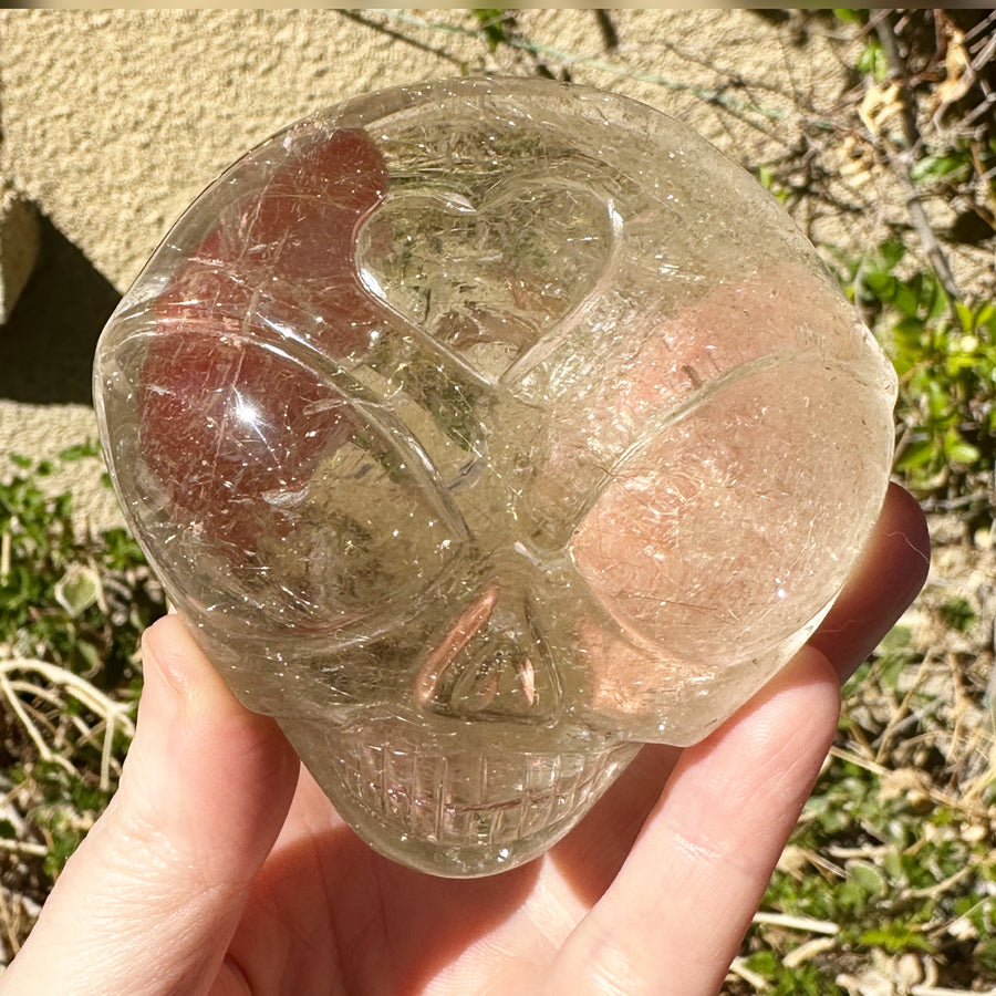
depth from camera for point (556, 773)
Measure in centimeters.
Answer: 22.3 centimeters
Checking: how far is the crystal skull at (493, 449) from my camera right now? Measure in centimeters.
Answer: 20.7 centimeters
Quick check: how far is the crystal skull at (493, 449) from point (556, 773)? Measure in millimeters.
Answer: 45 millimeters
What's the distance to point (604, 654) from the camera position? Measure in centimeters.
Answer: 21.2 centimeters
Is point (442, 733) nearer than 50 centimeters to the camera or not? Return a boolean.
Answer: true
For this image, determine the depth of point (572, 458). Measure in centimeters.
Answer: 20.6 centimeters
